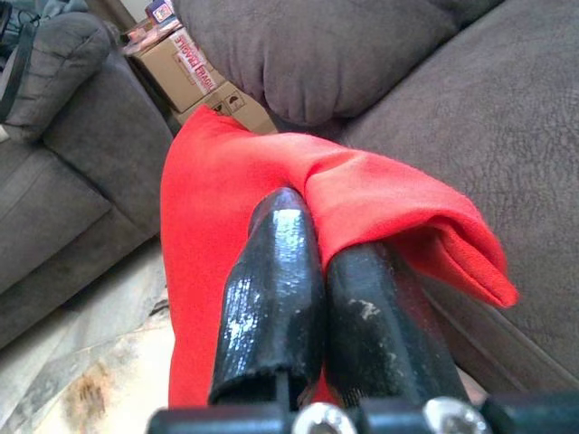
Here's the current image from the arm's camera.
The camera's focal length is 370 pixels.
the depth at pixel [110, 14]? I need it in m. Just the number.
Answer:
1.251
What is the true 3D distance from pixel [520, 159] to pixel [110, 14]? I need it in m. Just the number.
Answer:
1.438
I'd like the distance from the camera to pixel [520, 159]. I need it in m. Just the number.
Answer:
0.178
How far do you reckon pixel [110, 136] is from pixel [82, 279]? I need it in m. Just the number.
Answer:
0.394
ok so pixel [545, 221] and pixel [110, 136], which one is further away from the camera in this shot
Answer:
pixel [110, 136]
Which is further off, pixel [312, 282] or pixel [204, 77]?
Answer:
pixel [204, 77]
